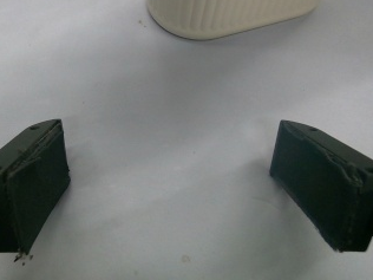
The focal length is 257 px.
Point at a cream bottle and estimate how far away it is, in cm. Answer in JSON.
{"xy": [228, 14], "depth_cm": 11.9}
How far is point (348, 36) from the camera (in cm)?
13.4
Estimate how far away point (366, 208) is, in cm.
6.2
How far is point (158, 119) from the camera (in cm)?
11.2
